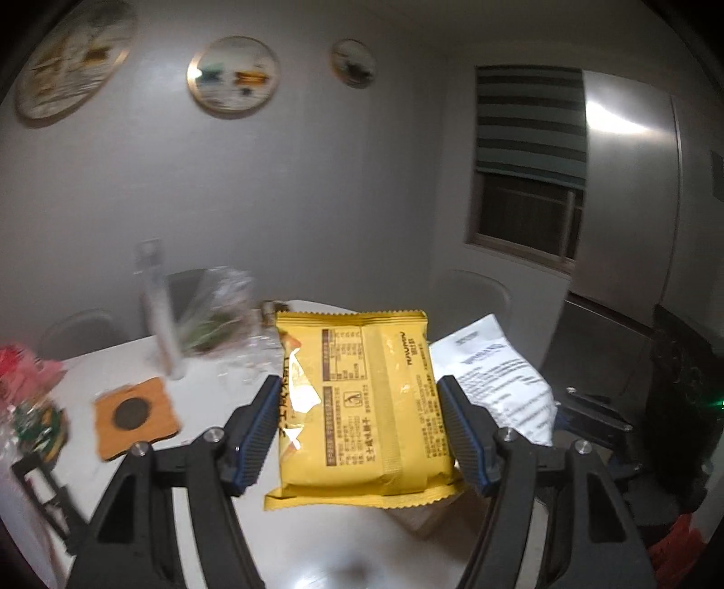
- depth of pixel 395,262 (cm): 188.8
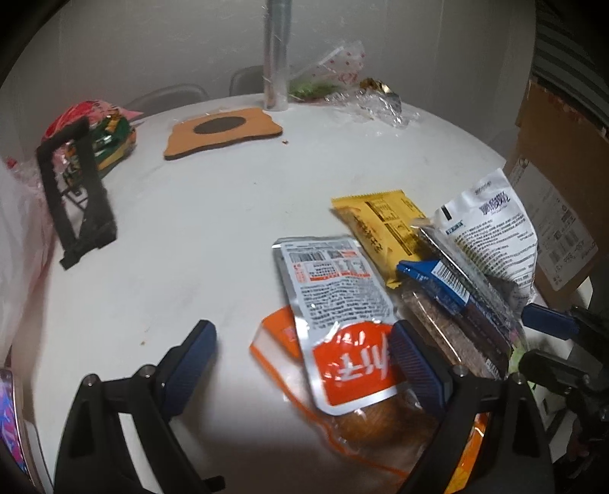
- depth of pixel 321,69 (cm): 38.1
